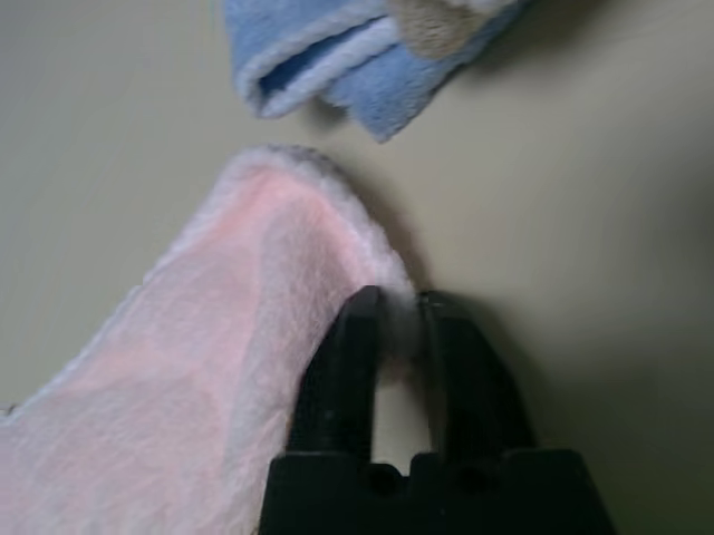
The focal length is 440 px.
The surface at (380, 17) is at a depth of 5.2 in.
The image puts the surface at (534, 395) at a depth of 4.3 in.
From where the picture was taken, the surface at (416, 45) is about 4.5 in away.
